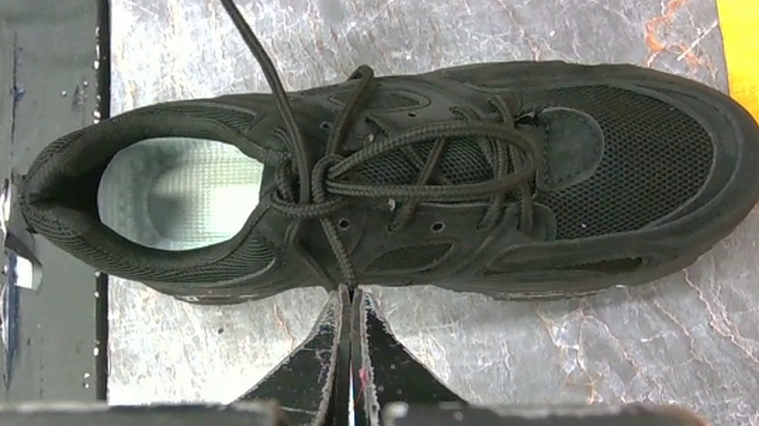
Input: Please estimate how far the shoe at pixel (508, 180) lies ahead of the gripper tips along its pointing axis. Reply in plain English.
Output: Along the gripper's pointing direction, the shoe lies ahead of the fingertips by 48 millimeters.
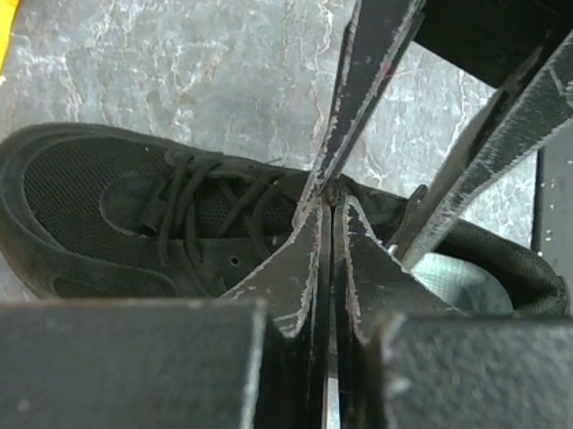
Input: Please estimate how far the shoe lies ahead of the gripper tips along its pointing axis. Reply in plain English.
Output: Along the gripper's pointing direction, the shoe lies ahead of the fingertips by 41 millimeters.
